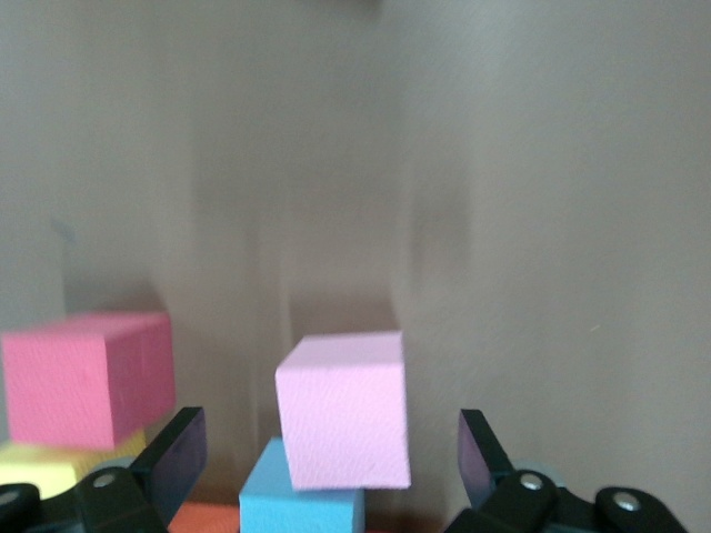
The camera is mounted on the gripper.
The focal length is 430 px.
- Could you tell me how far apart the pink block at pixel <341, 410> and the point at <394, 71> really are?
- approx 18.3 cm
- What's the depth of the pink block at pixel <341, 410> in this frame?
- I'd estimate 20.0 cm.
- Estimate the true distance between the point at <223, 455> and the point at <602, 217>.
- 27.2 cm or so.
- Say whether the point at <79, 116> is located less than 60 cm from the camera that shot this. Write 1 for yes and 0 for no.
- 1
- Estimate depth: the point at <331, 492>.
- The depth is 21.3 cm.
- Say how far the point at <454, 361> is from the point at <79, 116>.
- ~27.4 cm
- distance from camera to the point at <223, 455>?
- It's about 27.8 cm away.
